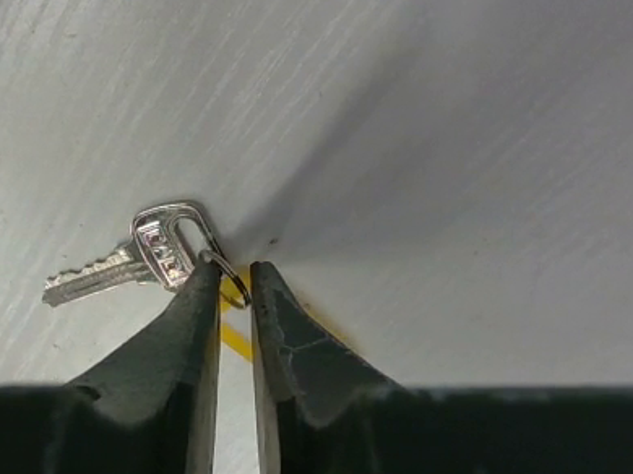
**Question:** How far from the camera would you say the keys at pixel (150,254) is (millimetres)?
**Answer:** It's 156 millimetres away.

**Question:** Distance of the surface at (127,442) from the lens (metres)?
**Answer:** 0.043 metres, roughly.

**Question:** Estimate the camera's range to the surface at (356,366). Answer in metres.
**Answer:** It's 0.089 metres away.

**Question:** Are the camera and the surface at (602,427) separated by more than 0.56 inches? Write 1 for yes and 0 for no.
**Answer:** 1

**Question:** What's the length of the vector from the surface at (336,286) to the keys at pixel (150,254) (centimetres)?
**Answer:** The distance is about 4.7 centimetres.

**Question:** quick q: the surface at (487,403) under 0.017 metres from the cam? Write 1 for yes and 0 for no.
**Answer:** 0

